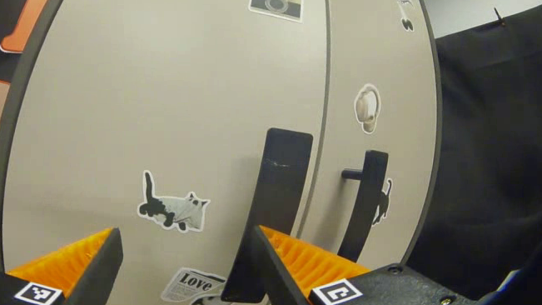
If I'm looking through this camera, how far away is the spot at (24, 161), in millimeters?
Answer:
149 millimeters.
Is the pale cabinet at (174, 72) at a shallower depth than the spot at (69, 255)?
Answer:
No.
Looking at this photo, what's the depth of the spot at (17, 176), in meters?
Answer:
0.15 meters.
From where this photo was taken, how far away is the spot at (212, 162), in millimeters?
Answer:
205 millimeters.
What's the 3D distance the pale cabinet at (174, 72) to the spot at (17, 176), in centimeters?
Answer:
17 centimeters.
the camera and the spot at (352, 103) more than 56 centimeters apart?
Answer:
No.
